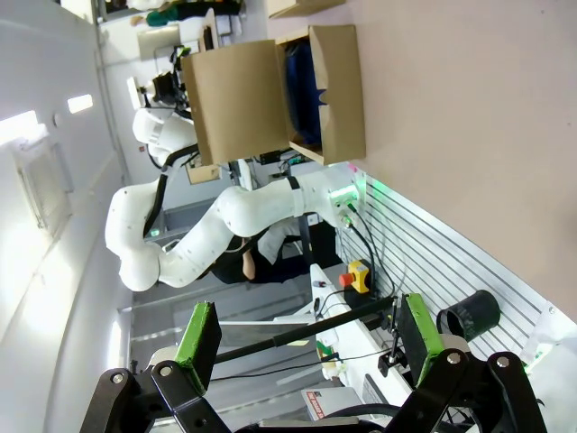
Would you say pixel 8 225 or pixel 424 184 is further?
pixel 8 225

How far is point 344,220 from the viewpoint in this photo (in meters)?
0.955

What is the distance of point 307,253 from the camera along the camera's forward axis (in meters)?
2.547

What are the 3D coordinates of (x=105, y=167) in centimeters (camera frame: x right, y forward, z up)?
(-270.3, 430.2, 83.1)

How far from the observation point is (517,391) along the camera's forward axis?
0.070 meters

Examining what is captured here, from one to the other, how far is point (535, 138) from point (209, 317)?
1.040 ft

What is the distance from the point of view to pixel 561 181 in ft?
0.745

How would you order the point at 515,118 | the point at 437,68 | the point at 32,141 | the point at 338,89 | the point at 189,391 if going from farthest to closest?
the point at 32,141 → the point at 338,89 → the point at 437,68 → the point at 515,118 → the point at 189,391

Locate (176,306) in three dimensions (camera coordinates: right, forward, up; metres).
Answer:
(-1.426, 3.923, -1.051)

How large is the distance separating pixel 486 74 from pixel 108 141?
5536 mm

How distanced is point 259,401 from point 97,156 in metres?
3.825

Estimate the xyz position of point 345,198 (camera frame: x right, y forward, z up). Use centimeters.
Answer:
(16.3, 92.3, 7.0)

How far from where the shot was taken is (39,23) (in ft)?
7.465

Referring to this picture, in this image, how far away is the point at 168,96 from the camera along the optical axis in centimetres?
70.9

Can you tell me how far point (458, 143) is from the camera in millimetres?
354

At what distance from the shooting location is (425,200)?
448 millimetres

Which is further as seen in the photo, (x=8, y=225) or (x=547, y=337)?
(x=8, y=225)

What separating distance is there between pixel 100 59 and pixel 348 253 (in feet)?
18.856

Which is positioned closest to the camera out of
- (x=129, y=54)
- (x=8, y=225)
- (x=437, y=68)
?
(x=437, y=68)

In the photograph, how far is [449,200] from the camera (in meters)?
0.398

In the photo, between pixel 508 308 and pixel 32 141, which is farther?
pixel 32 141

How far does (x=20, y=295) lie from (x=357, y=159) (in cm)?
245.5

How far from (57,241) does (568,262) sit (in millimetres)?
3338
